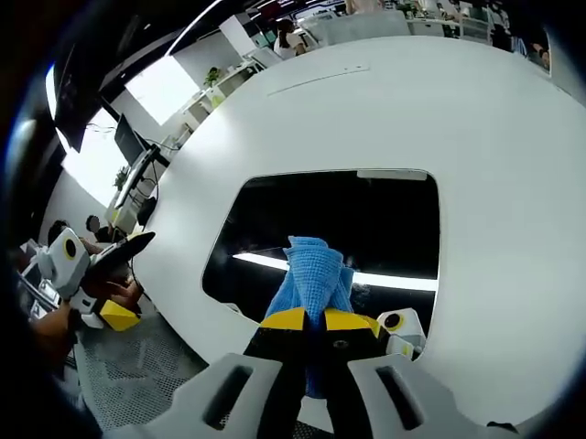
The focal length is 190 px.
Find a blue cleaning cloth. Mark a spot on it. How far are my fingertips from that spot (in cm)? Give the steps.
Where the fingertips would meet: at (319, 300), depth ≈ 12.8 cm
Blue cleaning cloth: at (316, 283), depth ≈ 10.2 cm
Forward = object depth - fingertip depth = 10.2 - 12.8 = -2.6 cm
Right of the fingertips ≈ -0.4 cm
Down from the fingertips ≈ -2.1 cm
Total distance = √(forward² + right² + down²) = √((-2.6)² + (-0.4)² + (-2.1)²) = 3.4 cm
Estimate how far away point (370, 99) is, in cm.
24.6
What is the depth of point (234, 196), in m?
0.255
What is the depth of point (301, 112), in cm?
30.4
